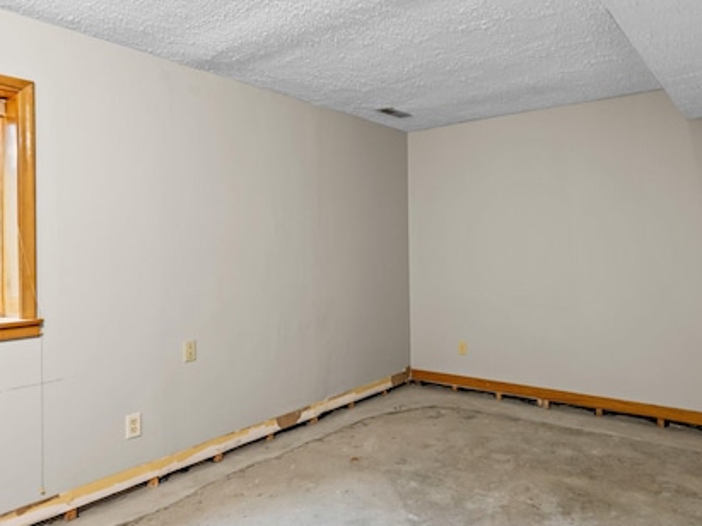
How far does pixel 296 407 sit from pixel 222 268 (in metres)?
1.16

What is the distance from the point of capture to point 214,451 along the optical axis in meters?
3.30

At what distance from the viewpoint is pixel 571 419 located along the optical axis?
3.77 m

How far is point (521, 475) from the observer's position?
9.39ft

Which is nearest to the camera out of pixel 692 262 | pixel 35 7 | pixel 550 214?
pixel 35 7

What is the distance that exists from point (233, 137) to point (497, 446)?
8.49ft

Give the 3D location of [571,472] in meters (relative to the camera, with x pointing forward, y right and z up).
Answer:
(2.88, 1.25, -1.18)

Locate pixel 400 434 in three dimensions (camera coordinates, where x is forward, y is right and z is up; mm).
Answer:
(3586, 351, -1162)

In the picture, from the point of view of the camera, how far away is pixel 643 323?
11.9 feet

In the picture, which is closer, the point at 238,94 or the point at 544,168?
the point at 238,94

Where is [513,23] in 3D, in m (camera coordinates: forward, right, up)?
(2.40, 0.78, 1.14)

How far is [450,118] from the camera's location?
4319 mm

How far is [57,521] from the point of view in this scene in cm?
266

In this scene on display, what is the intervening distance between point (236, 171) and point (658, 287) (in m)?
3.02

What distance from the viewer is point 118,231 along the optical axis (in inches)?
114

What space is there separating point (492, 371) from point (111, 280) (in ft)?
9.84

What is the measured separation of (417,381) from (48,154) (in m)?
3.46

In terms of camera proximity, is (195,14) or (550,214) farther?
(550,214)

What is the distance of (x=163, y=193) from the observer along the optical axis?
306cm

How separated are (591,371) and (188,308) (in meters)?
2.91

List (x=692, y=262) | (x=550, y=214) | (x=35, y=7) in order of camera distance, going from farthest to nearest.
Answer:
1. (x=550, y=214)
2. (x=692, y=262)
3. (x=35, y=7)

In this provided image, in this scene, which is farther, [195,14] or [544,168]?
[544,168]

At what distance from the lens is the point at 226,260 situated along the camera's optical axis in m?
3.39
